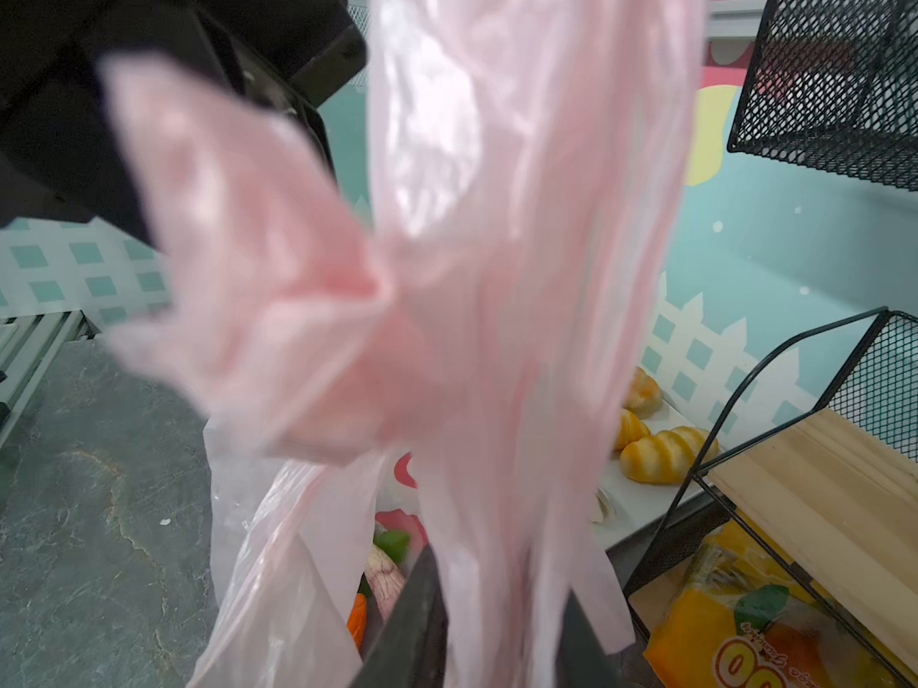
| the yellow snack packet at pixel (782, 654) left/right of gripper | Right |
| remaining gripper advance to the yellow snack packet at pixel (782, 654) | 8 centimetres |
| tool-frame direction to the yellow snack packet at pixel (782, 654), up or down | Down |
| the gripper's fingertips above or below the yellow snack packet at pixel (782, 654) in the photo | Above |
